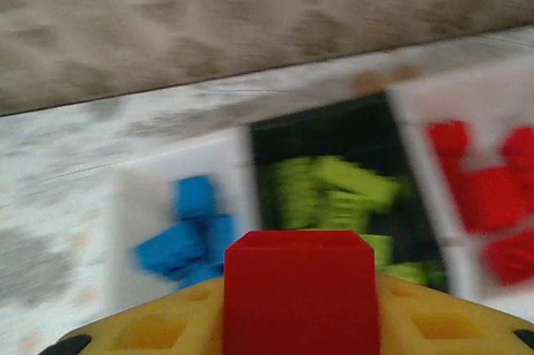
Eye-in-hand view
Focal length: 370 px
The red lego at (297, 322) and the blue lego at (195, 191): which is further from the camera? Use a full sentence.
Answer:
In this photo, of the red lego at (297, 322) and the blue lego at (195, 191), the more distant one is the blue lego.
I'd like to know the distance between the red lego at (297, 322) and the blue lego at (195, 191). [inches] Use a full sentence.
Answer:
Going straight from the red lego at (297, 322) to the blue lego at (195, 191) covers 11 in.
